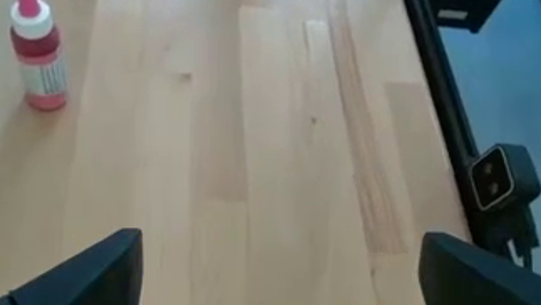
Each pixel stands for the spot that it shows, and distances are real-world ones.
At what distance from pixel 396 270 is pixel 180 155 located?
0.196 metres

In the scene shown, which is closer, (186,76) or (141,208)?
(141,208)

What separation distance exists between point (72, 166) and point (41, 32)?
0.350 ft

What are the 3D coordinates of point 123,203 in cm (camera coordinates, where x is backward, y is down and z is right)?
(-41.3, 4.0, -11.5)

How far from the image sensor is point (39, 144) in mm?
425

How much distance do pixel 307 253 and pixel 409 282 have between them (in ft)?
0.271

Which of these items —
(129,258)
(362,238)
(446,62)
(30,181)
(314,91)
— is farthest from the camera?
(446,62)

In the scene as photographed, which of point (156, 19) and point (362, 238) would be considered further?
point (156, 19)

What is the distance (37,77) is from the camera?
409 millimetres

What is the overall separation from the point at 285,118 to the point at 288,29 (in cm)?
11.4

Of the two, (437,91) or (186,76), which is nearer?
(186,76)

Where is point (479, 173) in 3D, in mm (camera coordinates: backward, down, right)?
(-468, 18, 174)

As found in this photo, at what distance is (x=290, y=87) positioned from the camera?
0.513 metres

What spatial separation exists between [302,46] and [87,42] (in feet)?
0.682

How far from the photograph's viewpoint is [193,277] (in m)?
0.393

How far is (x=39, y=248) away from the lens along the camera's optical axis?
38.0 centimetres

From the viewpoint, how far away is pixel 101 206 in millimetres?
407

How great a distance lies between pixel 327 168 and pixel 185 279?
0.517 feet

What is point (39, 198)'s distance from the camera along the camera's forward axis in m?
0.400

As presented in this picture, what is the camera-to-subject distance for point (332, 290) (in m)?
0.410

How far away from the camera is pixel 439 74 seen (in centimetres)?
55.9

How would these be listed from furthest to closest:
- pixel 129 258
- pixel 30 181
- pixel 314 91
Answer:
pixel 314 91 → pixel 30 181 → pixel 129 258

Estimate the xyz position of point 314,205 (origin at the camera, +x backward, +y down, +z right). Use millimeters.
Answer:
(-448, 43, 34)
